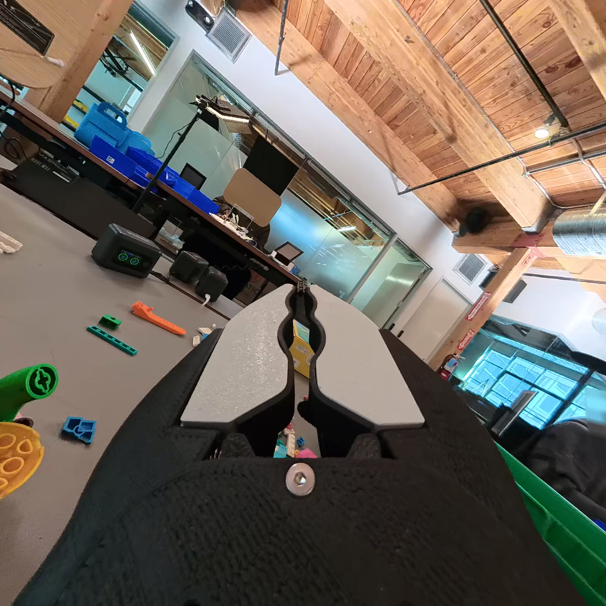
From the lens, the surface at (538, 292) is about 4.2 meters away.
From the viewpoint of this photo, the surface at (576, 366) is 4.3 meters away.
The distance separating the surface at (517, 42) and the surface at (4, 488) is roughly 3.5 meters.
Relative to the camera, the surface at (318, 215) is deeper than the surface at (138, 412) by 4.0 meters.
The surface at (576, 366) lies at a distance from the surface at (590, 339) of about 0.7 meters.
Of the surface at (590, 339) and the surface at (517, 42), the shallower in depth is the surface at (517, 42).
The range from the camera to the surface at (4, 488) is 0.1 meters.
